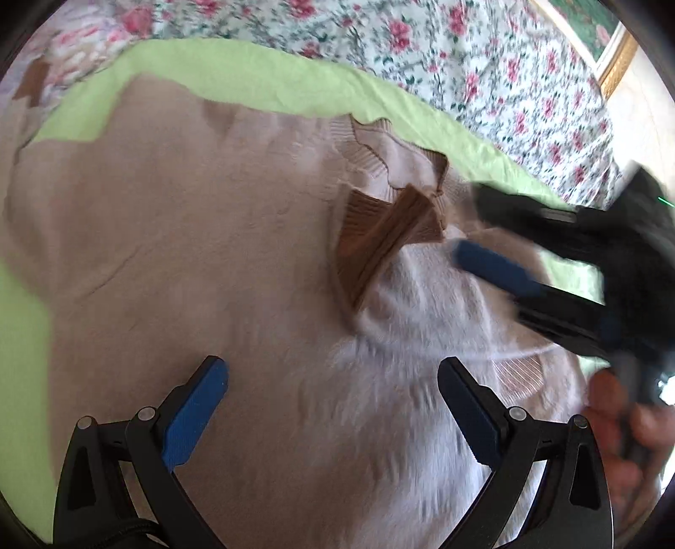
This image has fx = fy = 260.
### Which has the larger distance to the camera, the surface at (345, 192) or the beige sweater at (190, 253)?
surface at (345, 192)

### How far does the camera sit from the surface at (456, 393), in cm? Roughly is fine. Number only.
9

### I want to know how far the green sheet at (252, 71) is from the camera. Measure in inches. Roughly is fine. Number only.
9

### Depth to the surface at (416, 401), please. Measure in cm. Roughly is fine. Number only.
13

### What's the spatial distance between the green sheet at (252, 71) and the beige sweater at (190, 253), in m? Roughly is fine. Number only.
0.25

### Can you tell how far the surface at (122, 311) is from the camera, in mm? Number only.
96

